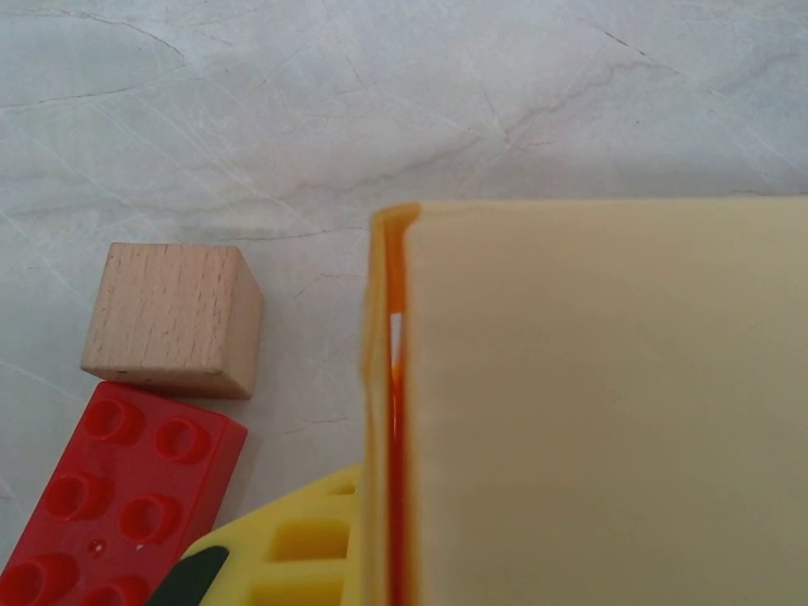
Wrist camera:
The wooden cube at (171, 318) and the red toy brick at (120, 499) sit about 3.8 cm from each other.
Side to side, the width of the wooden cube is about 3.8 cm.
